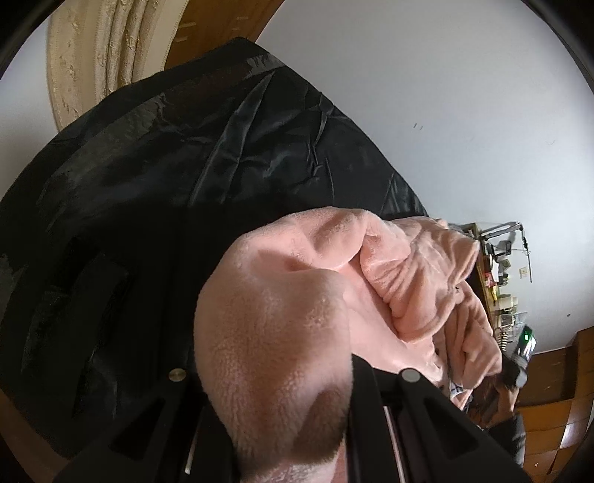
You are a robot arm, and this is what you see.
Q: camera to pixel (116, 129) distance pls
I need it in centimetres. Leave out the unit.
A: 16.8
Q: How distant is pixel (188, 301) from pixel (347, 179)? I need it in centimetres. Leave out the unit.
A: 27.5
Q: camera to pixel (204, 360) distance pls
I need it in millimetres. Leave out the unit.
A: 69
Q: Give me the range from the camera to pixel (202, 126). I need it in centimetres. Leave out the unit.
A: 22.6
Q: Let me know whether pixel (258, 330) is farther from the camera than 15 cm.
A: No.
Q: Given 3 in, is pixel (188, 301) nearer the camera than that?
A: No.
